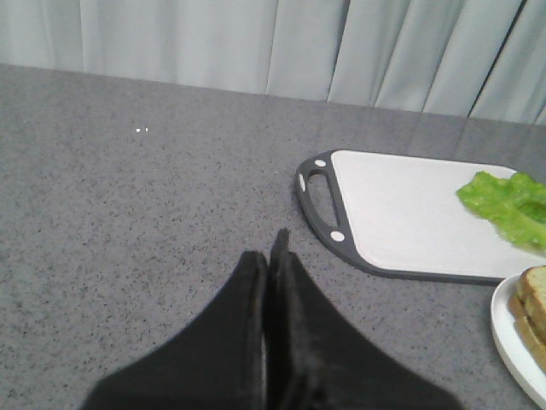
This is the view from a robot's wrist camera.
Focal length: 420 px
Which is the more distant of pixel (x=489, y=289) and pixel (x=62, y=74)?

Pixel (x=62, y=74).

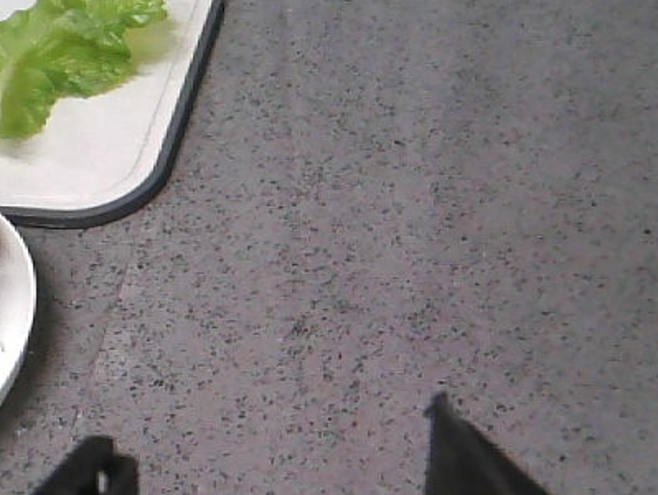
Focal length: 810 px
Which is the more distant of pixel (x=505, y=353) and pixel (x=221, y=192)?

Pixel (x=221, y=192).

